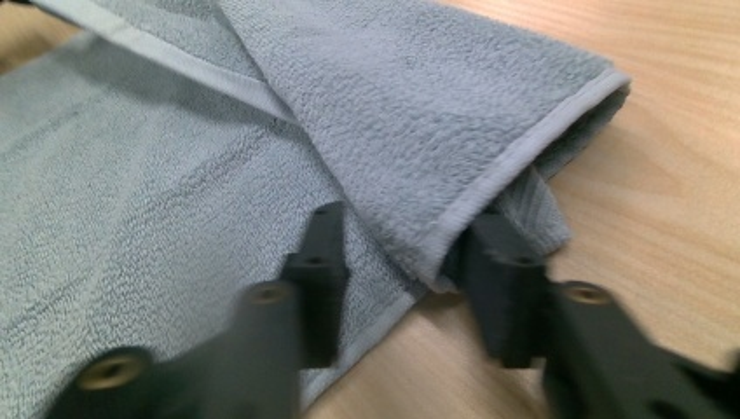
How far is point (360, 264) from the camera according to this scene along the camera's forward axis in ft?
0.33

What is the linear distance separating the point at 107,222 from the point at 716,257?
0.690ft

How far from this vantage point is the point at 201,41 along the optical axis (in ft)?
0.63

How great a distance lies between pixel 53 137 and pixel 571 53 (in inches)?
9.98

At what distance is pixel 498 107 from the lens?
0.09 meters

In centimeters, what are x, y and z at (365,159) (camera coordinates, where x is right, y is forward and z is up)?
(-0.1, 10.2, 1.3)

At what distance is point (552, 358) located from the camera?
65 mm

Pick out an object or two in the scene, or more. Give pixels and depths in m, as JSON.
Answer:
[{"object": "towel", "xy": [419, 96], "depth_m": 0.106}]

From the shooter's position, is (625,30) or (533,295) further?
(625,30)

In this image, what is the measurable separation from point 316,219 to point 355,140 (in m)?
0.03

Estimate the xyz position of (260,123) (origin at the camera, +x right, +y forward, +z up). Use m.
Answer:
(-0.047, 0.165, 0.038)

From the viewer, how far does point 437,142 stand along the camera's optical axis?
94 mm

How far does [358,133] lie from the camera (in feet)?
0.36

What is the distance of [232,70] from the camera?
177mm

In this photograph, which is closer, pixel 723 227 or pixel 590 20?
pixel 723 227

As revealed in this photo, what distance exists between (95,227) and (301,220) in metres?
0.10

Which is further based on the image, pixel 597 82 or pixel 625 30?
pixel 625 30

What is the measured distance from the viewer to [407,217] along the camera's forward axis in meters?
0.09
